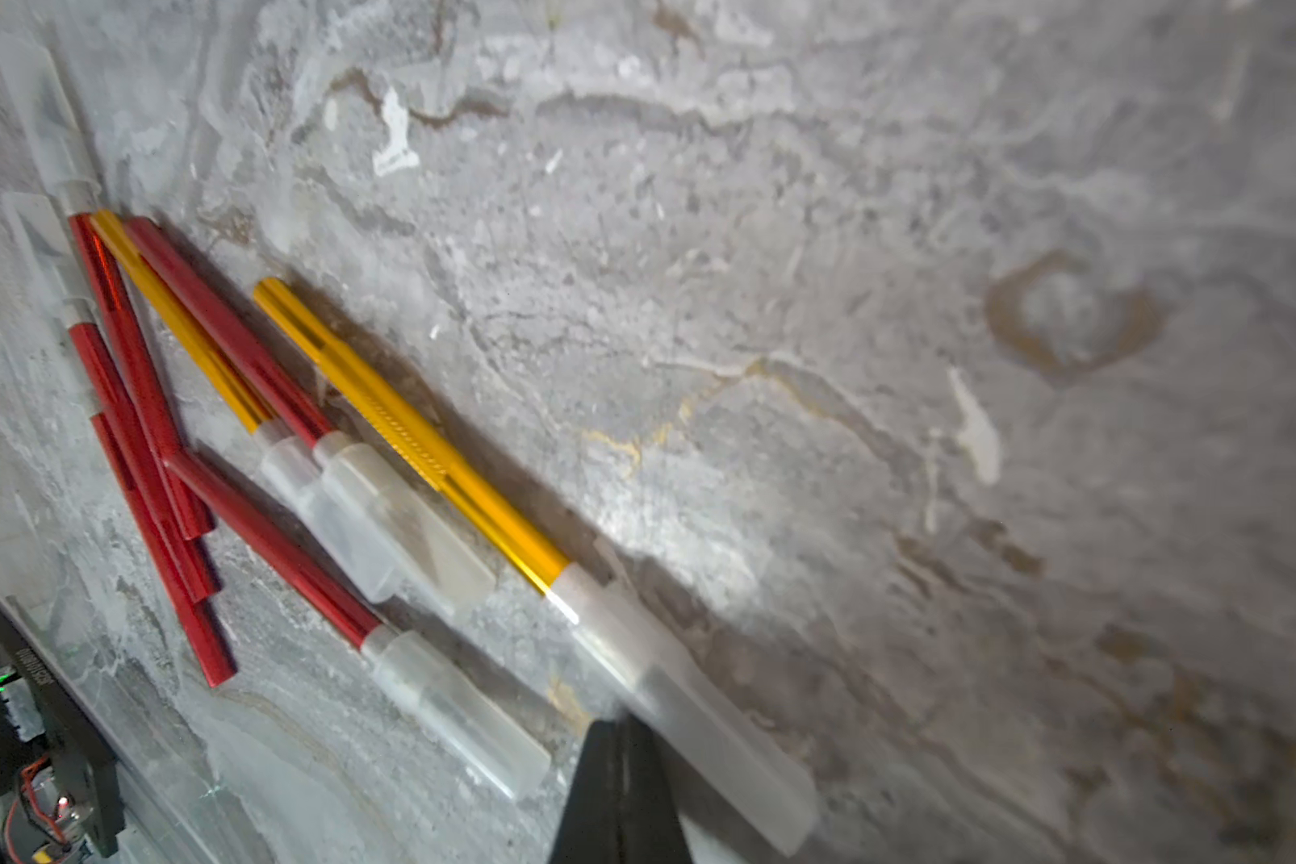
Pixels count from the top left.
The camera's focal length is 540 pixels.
How wide do my fingers need to spread to hold the whitish protective cap at pixel (671, 694) (mm)? A rough figure will do.
11 mm
From this vantage point, how far off is the whitish protective cap at pixel (671, 694) (mm)? A rough figure will do.
84 mm
